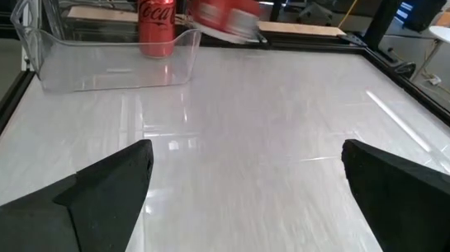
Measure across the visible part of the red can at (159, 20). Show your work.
Actual span: about 6.5 cm
Edges: (139, 20), (174, 20)
Apparent span = 174 - 139 = 35 px
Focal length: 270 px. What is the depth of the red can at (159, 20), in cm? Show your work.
Distance = focal length * actual span / apparent span = 270 * 6.5 / 35 = 50.1 cm
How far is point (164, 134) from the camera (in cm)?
37.6
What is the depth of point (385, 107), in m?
0.527
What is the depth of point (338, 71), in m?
0.619
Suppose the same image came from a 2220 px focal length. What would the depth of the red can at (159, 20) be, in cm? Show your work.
Distance = focal length * actual span / apparent span = 2220 * 6.5 / 35 = 412.3 cm
